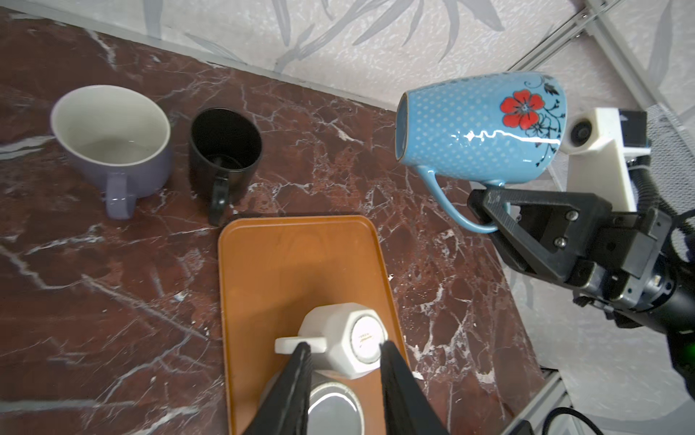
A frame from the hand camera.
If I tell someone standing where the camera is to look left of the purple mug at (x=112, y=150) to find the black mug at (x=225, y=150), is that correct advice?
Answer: No
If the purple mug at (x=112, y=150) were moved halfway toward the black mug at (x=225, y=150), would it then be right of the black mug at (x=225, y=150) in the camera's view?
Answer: No
